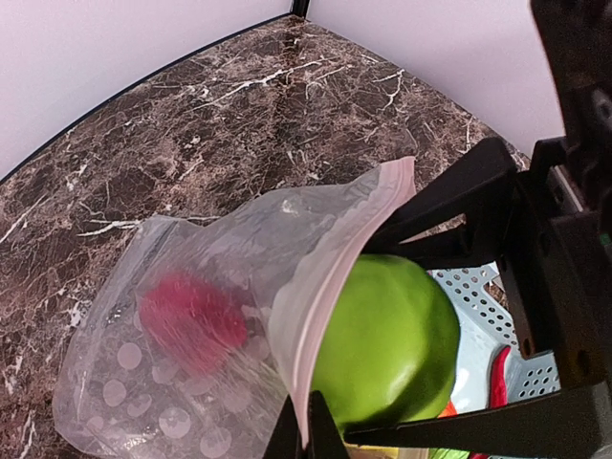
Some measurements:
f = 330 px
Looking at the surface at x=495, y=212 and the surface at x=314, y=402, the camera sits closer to the surface at x=314, y=402.
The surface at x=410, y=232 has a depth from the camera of 11.5 cm.
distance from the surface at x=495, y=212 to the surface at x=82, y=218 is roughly 39.3 cm
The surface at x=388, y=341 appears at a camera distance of 9.1 cm.
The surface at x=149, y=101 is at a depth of 43.4 cm.
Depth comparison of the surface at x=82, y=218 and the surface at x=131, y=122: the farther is the surface at x=131, y=122.
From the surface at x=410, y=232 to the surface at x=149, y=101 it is 45.8 cm.
